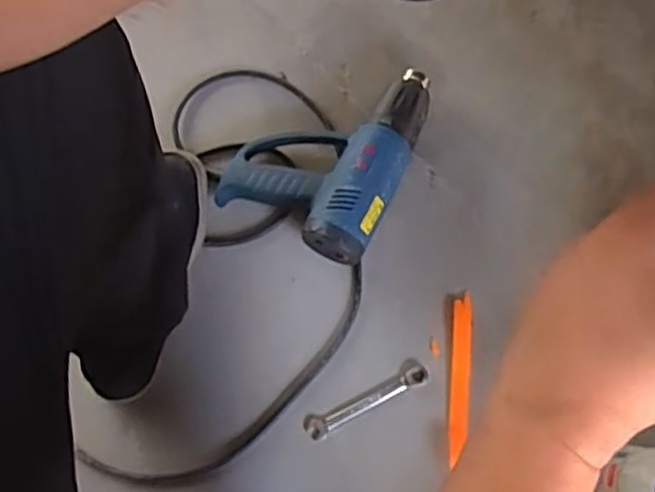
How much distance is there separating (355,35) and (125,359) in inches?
18.90

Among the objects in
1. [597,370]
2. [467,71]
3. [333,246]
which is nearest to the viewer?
[597,370]

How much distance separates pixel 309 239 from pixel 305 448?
0.739 ft

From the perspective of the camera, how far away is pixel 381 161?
764 millimetres

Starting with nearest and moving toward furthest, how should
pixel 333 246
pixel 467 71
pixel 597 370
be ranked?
pixel 597 370
pixel 333 246
pixel 467 71

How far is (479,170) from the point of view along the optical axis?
0.84 metres

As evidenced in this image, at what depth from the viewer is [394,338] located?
786mm

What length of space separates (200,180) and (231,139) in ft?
0.23

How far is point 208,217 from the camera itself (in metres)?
0.83

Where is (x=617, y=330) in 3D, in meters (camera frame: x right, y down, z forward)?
(0.102, 0.030, 0.245)

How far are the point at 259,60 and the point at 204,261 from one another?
26.4cm

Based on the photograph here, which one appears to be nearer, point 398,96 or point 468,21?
point 398,96

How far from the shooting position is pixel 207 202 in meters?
0.82

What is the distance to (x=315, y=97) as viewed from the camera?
87.7 cm

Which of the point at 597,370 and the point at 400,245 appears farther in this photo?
the point at 400,245

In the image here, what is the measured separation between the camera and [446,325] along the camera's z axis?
78.9 cm

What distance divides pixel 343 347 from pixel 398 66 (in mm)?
346

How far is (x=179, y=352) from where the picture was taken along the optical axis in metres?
0.81

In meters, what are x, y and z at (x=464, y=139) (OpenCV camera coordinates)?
(0.167, -0.130, 0.851)

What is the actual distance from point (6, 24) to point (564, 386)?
0.27 metres

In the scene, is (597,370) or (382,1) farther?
(382,1)

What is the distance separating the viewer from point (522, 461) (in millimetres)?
255

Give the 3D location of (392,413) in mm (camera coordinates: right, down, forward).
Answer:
(71, 181, 767)
